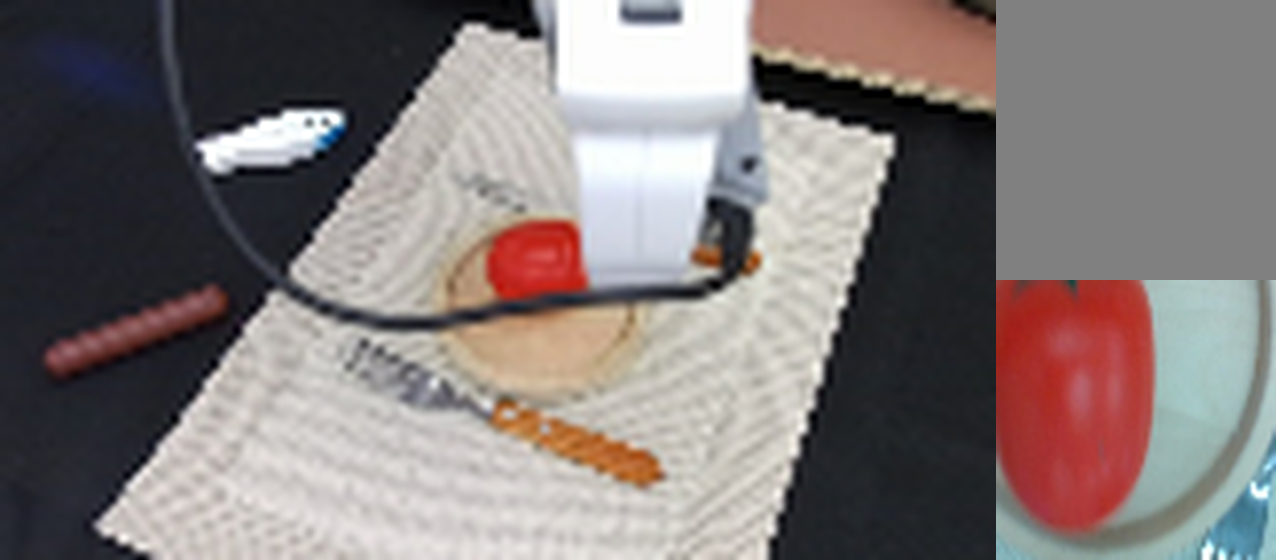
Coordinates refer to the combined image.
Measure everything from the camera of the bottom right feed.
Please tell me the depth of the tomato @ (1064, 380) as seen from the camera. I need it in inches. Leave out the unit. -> 5.9
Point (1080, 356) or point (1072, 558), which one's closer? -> point (1080, 356)
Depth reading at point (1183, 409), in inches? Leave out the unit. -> 7.9
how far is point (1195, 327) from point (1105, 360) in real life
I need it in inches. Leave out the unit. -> 2.1
